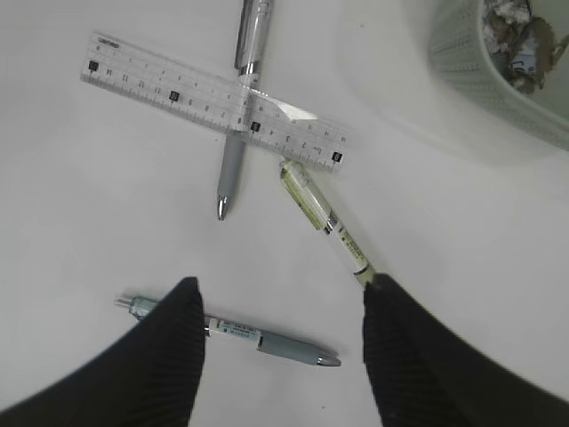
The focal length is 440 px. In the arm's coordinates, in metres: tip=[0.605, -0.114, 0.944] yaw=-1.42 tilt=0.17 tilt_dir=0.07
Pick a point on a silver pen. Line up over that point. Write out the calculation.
Silver pen: at (255, 13)
Where the gripper would land: (274, 175)
Error right in the image ≈ -0.009 m
Error up in the image ≈ 0.091 m
Image right, in the arm's axes = (cos(yaw), sin(yaw)) = (cos(-1.42), sin(-1.42)) = (0.150, -0.989)
Image up, in the arm's axes = (-sin(yaw), cos(yaw)) = (0.989, 0.150)
Move = error right × image right + error up × image up = -0.009 × (0.150, -0.989) + 0.091 × (0.989, 0.150) = (0.089, 0.023) m
Goal = tip + move = (0.605, -0.114) + (0.089, 0.023) = (0.694, -0.091) m
Length of the move = √(0.089² + 0.023²) = 0.092 m
Lined up already (within 0.02 m)? 0.092 ≥ 0.02, so no
